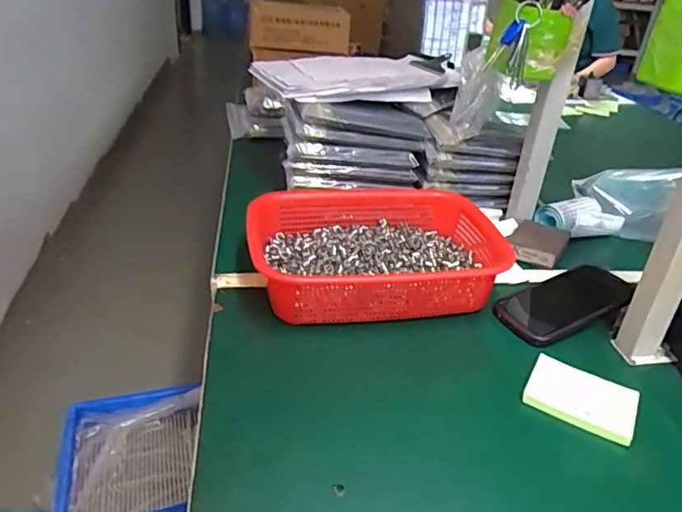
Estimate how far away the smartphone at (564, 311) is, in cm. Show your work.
Edges: (508, 329), (622, 279)
Physical span across the line of sight ≈ 14.4 cm
Span in pixels = √((622 − 508)² + (329 − 279)²) = 124 px
Focal length ≈ 530 px
Depth = focal length × physical span / span in pixels = 530 × 14.4 / 124 = 61.5 cm
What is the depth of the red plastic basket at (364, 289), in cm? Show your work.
Edges: (249, 257), (514, 252)
Physical span across the line of sight ≈ 31.1 cm
Span in pixels = √((514 − 249)² + (257 − 252)²) = 265 px
Depth = focal length × physical span / span in pixels = 530 × 31.1 / 265 = 62.2 cm
